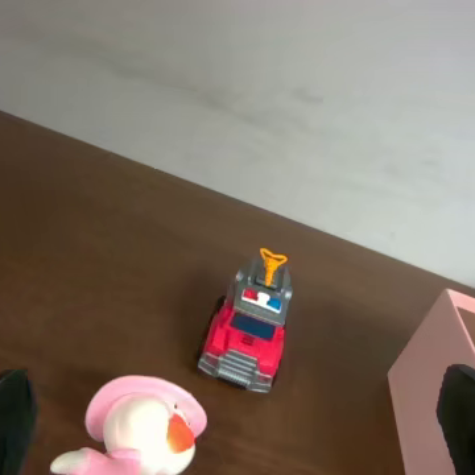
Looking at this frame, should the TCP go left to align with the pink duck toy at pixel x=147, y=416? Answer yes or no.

yes

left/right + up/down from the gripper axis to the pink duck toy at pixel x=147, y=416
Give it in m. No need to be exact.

The gripper should go 0.05m to the left and 0.11m down.

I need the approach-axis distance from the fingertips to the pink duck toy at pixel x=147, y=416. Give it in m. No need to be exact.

Looks like 0.09m.

